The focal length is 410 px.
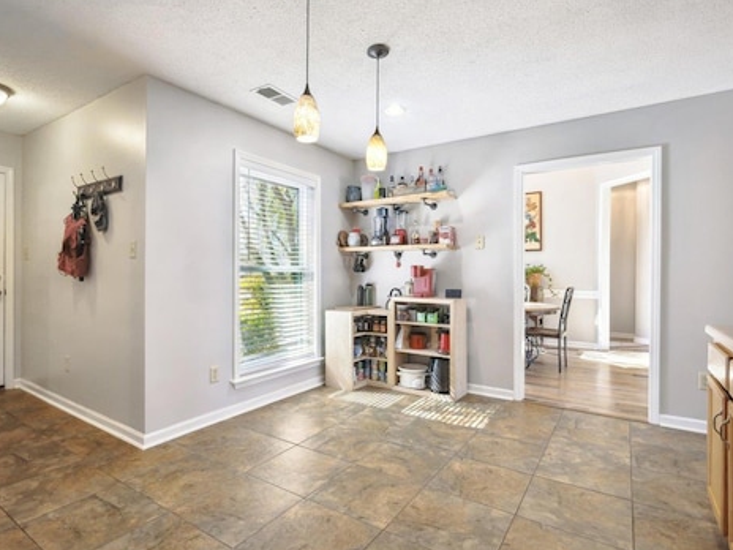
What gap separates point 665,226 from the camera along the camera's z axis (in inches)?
128

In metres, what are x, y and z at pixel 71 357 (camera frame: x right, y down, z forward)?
(-2.45, 0.68, 3.27)

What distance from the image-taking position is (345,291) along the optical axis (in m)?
4.65

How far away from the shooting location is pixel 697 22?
2242mm

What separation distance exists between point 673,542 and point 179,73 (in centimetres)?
370

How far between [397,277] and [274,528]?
298 cm

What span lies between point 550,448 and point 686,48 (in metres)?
2.59

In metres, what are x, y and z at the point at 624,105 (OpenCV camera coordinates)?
(2.02, -1.34, 3.30)

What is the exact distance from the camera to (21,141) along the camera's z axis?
12.8 ft

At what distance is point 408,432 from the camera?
3.01 m

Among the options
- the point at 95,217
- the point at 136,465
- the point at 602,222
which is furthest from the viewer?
the point at 602,222

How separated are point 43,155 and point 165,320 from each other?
7.47 feet

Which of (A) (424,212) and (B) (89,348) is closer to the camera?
(B) (89,348)

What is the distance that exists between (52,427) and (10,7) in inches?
108

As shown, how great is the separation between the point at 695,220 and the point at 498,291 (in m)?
1.53

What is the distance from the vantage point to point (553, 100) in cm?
319

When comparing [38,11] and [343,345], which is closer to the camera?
[38,11]

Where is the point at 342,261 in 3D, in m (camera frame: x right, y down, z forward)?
(-0.29, -0.15, 4.58)

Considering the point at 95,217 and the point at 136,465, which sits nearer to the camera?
the point at 136,465

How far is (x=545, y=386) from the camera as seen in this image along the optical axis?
4.29 meters

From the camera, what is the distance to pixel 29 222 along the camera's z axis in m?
3.81

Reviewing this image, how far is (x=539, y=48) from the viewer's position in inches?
96.6

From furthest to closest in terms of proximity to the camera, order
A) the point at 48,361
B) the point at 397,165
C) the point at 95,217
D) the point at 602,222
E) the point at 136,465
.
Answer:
the point at 602,222 > the point at 397,165 > the point at 48,361 > the point at 95,217 > the point at 136,465
